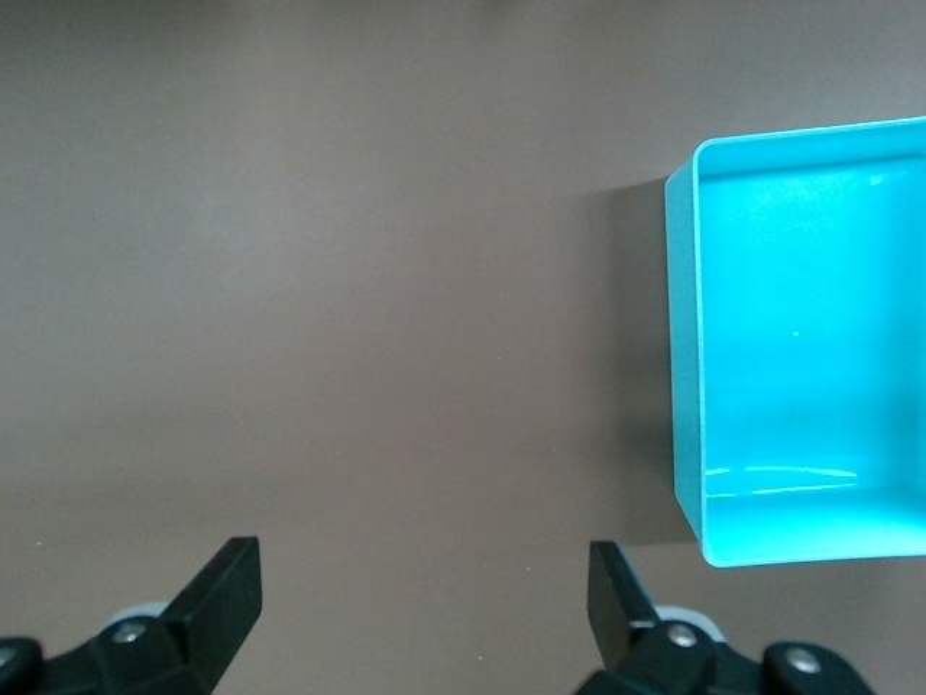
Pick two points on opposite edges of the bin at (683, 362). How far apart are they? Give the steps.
Physical size ~ 31.8 cm
Edge pixels: (795, 131), (795, 562)
Apparent size = 562 - 131 = 431 px
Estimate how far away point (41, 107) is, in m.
0.504
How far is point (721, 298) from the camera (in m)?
0.498
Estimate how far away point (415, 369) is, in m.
0.524
